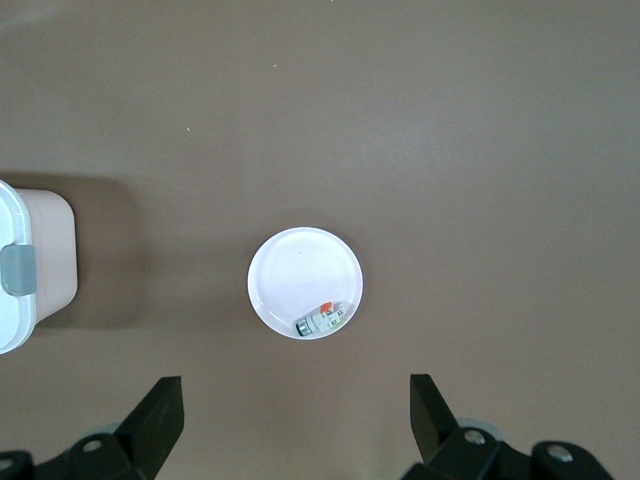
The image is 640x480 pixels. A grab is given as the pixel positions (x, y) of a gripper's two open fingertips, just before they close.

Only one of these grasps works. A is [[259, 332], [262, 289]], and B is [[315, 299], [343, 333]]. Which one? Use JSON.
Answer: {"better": "B", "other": "slips"}

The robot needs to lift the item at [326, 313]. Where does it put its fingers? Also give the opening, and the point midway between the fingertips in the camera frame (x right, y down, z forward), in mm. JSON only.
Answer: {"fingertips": [[313, 341], [319, 298]], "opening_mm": 74, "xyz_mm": [-10, 129, 636]}

